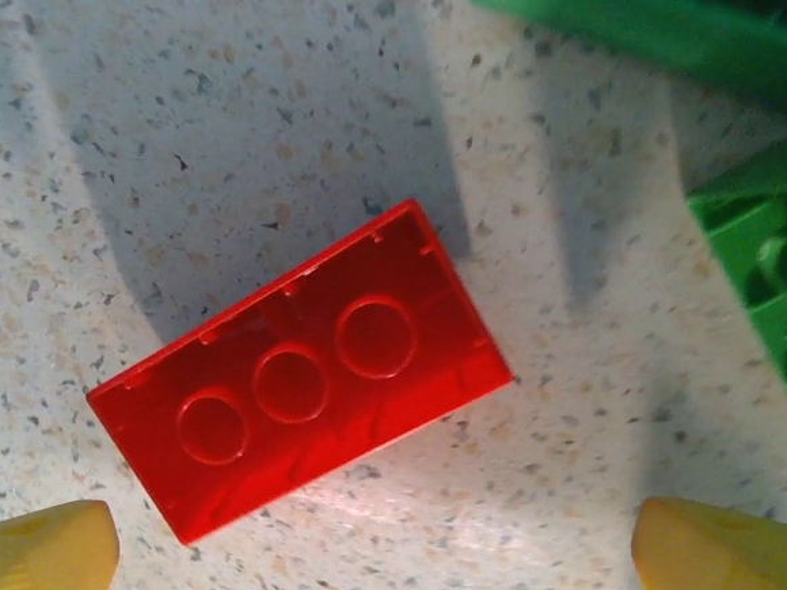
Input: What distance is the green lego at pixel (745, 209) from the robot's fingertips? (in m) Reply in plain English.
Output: Straight-line range from the fingertips to the green lego at pixel (745, 209): 0.085 m.
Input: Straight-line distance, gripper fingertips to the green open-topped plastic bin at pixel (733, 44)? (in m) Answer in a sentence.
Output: The distance separating the green open-topped plastic bin at pixel (733, 44) from the fingertips is 0.092 m.
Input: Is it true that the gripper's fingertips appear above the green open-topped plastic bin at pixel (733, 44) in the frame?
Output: No.
